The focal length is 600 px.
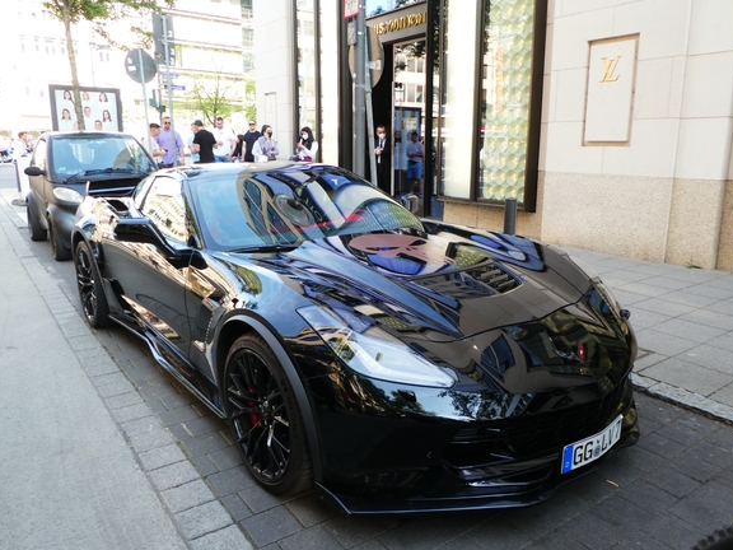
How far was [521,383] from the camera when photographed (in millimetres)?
2255

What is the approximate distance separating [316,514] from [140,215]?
277 cm

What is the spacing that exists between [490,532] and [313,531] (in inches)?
28.9

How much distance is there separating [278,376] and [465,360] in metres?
0.80

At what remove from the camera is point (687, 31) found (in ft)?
22.0

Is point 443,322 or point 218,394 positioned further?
point 218,394

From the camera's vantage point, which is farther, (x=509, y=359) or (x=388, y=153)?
(x=388, y=153)

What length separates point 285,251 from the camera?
10.8 feet

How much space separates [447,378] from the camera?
2225mm

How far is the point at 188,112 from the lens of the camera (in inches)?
2173

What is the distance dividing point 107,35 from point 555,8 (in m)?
12.8

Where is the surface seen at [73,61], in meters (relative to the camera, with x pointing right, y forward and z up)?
(-7.54, 15.51, 5.48)

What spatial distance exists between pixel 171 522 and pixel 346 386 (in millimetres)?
1057

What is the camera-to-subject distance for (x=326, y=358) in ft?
7.75

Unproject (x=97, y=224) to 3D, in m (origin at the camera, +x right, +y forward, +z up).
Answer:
(-2.35, 5.26, 0.44)

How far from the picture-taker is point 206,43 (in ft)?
218

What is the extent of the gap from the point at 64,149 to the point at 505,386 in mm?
8420

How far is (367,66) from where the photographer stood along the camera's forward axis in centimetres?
599

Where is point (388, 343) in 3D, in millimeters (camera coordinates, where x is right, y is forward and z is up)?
(88, 2336, -267)

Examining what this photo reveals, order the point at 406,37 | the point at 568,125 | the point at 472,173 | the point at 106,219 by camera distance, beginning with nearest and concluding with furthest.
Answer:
the point at 106,219 → the point at 568,125 → the point at 472,173 → the point at 406,37

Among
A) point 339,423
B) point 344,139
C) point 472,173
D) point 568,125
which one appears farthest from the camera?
point 344,139

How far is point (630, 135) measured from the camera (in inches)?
292

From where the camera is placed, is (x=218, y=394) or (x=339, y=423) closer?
(x=339, y=423)
